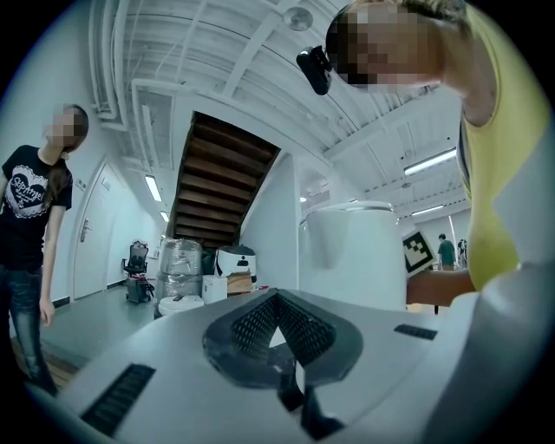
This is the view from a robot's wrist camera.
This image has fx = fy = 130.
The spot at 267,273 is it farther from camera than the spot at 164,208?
nope
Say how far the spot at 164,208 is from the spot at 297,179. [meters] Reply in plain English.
Looks like 4.85 meters.
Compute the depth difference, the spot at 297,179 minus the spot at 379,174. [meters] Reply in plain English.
About -0.67 meters.
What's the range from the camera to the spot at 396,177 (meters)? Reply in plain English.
Depth: 2.37 meters.
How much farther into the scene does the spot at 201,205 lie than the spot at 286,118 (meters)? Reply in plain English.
Estimated 0.67 meters.
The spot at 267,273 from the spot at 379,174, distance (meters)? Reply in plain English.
Looks like 3.07 meters.
